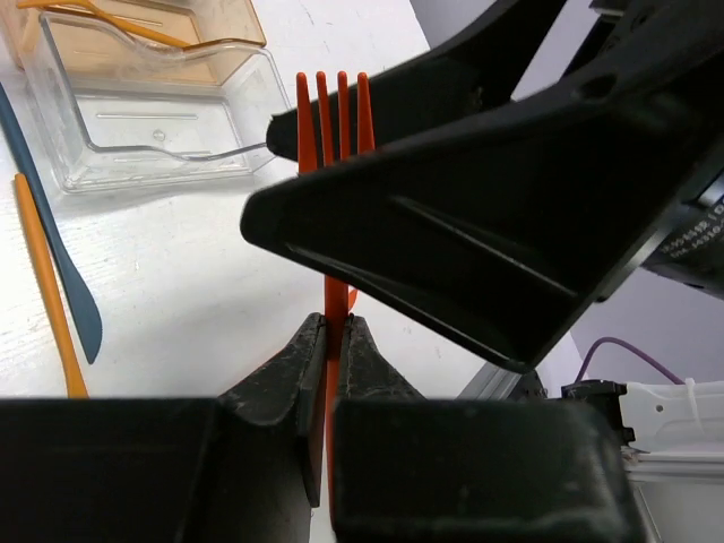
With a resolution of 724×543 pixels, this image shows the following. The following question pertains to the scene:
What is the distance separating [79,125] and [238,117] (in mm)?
176

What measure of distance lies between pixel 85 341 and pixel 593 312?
0.764 m

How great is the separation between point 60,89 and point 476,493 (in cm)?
28.7

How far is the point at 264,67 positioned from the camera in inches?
13.91

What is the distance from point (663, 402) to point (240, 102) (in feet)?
1.628

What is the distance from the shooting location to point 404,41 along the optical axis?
0.654m

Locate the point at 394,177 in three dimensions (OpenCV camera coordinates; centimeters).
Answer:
(0.9, -2.1, 9.5)

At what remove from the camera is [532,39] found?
0.149 m

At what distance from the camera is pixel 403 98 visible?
0.156 metres

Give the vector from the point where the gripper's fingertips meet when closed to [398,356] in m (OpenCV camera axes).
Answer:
(0.051, 0.067, 0.307)

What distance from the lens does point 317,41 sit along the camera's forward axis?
502mm

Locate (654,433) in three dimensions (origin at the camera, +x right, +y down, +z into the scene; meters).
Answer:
(0.300, 0.158, 0.438)

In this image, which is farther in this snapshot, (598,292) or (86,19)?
(86,19)

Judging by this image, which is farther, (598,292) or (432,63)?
(432,63)

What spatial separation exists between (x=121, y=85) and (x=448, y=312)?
1.046ft

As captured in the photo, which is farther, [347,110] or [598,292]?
[347,110]

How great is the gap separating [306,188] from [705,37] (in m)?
0.077

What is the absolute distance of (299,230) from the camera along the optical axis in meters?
0.102

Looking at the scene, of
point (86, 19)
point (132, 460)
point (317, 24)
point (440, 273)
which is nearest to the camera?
point (132, 460)

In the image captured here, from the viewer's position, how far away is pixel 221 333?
32.5 cm

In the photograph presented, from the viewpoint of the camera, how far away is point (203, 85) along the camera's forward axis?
1.220ft

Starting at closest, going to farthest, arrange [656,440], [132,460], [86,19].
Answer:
[132,460]
[86,19]
[656,440]

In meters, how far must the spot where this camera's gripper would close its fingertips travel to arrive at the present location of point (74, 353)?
0.192

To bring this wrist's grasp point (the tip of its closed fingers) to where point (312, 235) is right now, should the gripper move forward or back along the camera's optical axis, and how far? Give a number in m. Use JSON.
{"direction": "back", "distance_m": 0.047}

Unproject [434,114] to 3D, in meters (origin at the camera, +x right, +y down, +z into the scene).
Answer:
(0.029, -0.058, 0.160)

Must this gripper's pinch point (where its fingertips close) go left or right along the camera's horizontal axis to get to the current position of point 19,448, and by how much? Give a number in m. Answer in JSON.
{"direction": "left", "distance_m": 0.019}

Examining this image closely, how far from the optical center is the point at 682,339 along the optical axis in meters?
0.695
